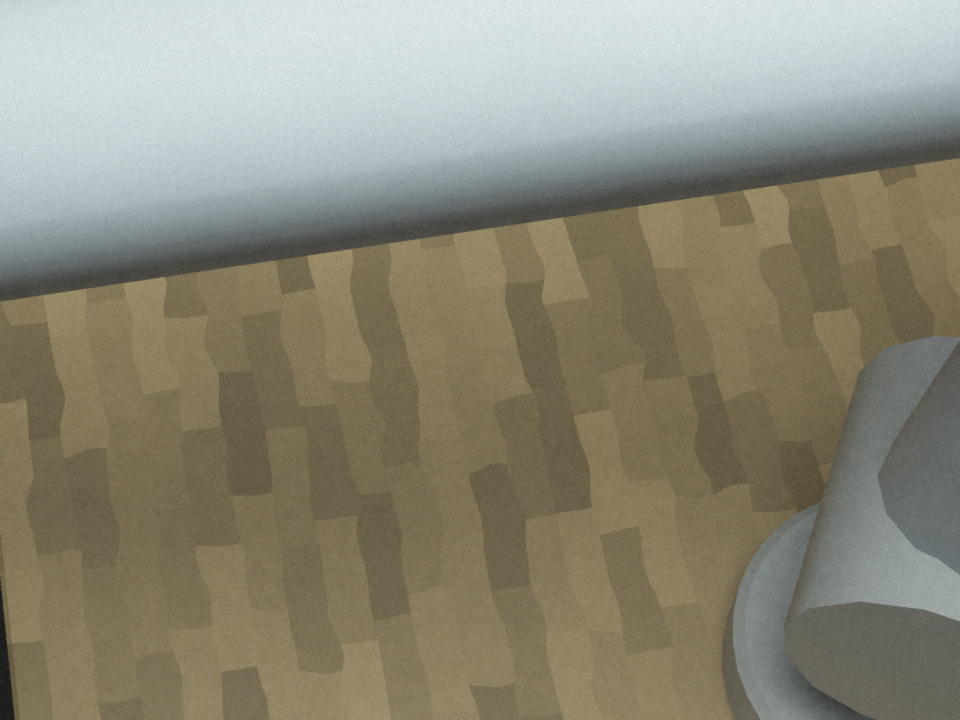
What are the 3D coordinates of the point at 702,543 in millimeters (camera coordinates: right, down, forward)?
(89, 73, 962)

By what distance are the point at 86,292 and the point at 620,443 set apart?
0.23 m

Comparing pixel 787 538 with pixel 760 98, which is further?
pixel 787 538

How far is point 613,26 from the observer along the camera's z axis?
1.695 ft

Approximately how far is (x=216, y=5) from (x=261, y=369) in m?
0.46

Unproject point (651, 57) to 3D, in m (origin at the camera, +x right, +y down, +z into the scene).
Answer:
(0.037, -0.065, 0.516)

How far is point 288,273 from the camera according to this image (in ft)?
3.31

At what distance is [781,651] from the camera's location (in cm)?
90.4

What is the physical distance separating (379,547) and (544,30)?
0.46m

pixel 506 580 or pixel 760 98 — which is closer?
pixel 760 98

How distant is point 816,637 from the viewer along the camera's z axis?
0.81 meters

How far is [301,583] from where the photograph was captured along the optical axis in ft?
3.09

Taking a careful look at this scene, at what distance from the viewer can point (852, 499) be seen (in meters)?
0.81

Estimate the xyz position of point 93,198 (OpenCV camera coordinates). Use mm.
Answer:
(-87, -36, 540)

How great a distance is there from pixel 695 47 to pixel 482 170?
55mm

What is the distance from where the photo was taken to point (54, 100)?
53.6cm

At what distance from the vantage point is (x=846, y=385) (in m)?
1.00

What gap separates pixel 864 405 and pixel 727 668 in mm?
139

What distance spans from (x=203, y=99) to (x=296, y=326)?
0.47 meters

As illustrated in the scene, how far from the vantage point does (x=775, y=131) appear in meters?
0.52
